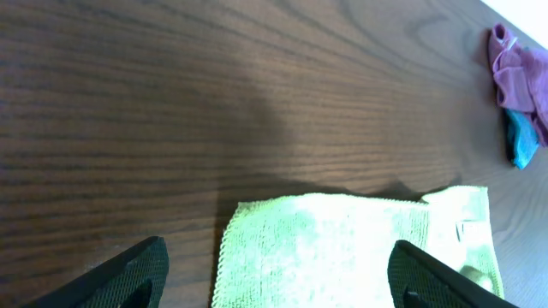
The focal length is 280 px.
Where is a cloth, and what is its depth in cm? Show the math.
Location: (522, 133)
Edges: (521, 113), (524, 167)
Size in the image = sqrt((524 - 521)^2 + (167 - 113)^2) = 54 px
Actual size: about 8.0 cm
Distance from the camera = focal length * actual size / size in the image = 280 * 8.0 / 54 = 41.5 cm
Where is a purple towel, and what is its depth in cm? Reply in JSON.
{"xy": [518, 63], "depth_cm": 42.1}
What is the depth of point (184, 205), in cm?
12.8
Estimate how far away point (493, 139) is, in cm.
37.8
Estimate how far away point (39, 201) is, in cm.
9.9
